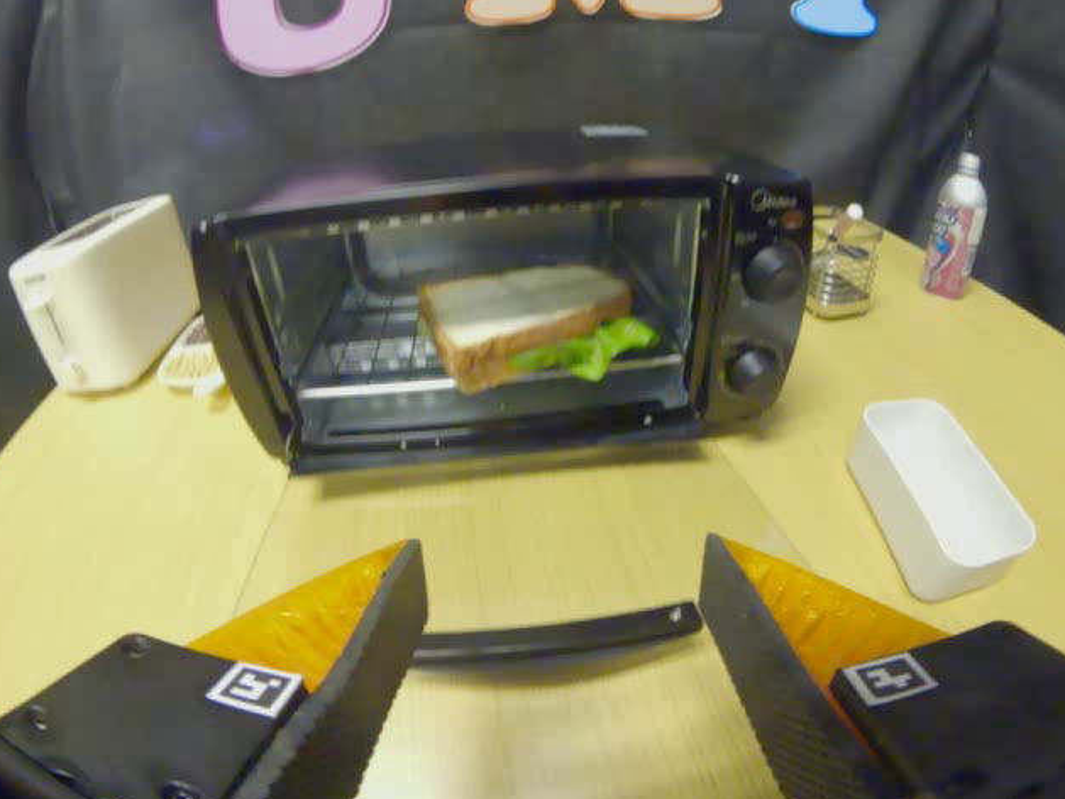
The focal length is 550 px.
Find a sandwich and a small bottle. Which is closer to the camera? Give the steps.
Sandwich: pixel (515, 322), depth ≈ 29.5 cm
Small bottle: pixel (959, 209), depth ≈ 50.0 cm
Comparison: 29.5 < 50.0
Closer to the camera: sandwich
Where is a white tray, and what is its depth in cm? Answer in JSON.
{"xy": [959, 530], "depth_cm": 24.8}
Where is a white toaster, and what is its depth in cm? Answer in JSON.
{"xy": [102, 280], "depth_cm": 36.6}
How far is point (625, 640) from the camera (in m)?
0.197
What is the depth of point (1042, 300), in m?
0.771
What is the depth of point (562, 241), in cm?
46.7
